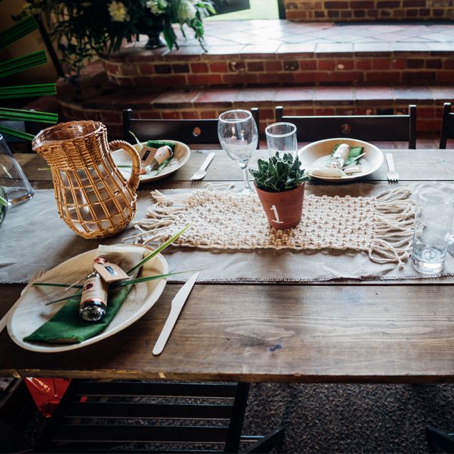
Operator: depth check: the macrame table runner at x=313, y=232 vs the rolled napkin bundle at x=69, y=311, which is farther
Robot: That would be the macrame table runner.
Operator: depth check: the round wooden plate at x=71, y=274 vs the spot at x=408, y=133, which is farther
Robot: That would be the spot at x=408, y=133.
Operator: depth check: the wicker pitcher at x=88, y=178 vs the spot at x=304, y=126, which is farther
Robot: That would be the spot at x=304, y=126.
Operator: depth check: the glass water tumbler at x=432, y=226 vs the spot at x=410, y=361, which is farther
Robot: That would be the glass water tumbler at x=432, y=226.
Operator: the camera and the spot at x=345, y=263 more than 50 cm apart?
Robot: yep
